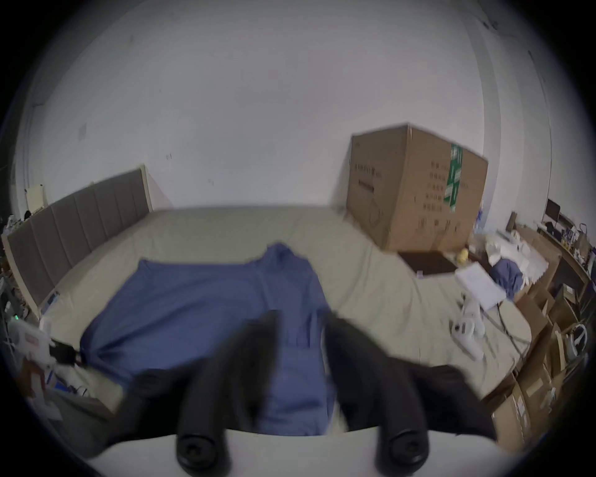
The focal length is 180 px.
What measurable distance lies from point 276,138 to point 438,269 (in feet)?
3.580

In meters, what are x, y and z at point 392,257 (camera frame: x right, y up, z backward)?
(0.361, -0.071, -0.607)

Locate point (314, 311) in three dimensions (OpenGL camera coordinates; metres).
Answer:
(0.037, -0.162, -0.372)

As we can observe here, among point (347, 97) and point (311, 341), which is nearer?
point (311, 341)

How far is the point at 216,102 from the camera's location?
0.829 meters

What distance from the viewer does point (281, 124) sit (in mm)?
936

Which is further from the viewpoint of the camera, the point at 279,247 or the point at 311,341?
the point at 279,247

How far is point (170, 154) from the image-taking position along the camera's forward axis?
0.948 m

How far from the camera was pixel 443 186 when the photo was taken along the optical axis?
20.11 inches

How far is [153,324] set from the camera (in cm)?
29.3

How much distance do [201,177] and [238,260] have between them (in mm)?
837

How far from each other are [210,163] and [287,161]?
20.19 inches

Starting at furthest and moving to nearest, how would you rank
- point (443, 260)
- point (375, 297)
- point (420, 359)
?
1. point (443, 260)
2. point (375, 297)
3. point (420, 359)

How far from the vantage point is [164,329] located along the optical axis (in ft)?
0.953

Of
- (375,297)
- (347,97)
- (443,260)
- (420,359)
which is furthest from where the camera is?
(347,97)

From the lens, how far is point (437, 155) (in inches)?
18.11

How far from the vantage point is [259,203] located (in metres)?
1.164

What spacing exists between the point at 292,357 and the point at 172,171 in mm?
1348

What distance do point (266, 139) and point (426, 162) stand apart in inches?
34.86

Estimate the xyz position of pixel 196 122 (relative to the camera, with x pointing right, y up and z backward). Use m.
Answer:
(-0.667, 0.764, -0.875)

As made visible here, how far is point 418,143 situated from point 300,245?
570 millimetres

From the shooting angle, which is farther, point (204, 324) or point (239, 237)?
point (239, 237)

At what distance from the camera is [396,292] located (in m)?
0.441
